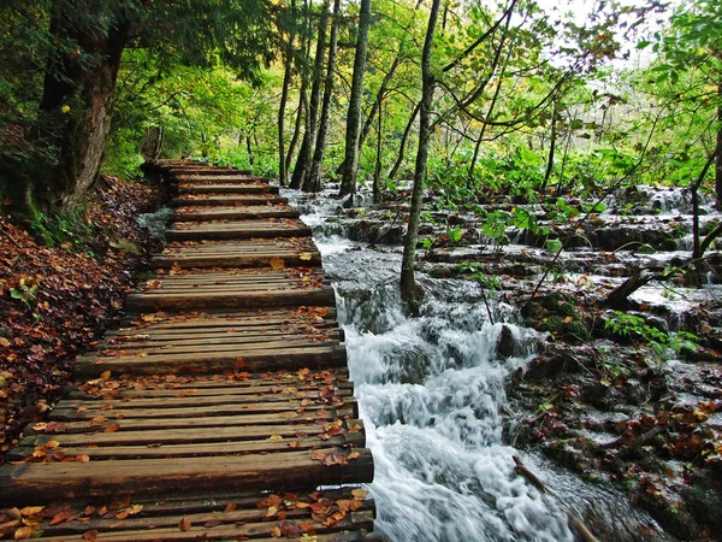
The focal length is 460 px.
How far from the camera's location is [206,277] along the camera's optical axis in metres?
5.70

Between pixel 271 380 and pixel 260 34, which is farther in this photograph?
pixel 260 34

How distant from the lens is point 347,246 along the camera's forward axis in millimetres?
9711

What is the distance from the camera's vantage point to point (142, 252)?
8133mm

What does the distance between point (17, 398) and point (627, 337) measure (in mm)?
6511

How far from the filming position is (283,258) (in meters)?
6.26

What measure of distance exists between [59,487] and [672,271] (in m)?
6.15

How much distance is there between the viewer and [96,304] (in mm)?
5746

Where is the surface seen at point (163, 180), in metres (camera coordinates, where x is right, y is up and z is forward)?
(-6.05, 2.78, 14.09)

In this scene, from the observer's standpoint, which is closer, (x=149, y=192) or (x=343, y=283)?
(x=343, y=283)

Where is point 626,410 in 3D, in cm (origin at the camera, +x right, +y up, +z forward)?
(278, -146, 483)

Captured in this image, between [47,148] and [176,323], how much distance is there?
9.80ft

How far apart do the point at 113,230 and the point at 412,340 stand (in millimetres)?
5573

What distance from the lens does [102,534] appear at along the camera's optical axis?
233 centimetres

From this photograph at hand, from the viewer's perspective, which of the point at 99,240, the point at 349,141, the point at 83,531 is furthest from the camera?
the point at 349,141

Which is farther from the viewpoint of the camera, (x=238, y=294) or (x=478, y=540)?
(x=238, y=294)

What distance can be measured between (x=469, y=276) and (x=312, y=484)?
5298 mm

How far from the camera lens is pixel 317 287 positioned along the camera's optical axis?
534 cm

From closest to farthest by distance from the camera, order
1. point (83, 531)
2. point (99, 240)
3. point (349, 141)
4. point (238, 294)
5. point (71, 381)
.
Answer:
point (83, 531), point (71, 381), point (238, 294), point (99, 240), point (349, 141)

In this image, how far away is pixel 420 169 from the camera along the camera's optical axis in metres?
5.89

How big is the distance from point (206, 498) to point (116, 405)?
1.20 m

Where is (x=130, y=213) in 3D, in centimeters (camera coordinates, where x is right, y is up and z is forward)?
(-504, 125, 1008)

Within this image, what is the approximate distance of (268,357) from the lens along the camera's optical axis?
389 centimetres
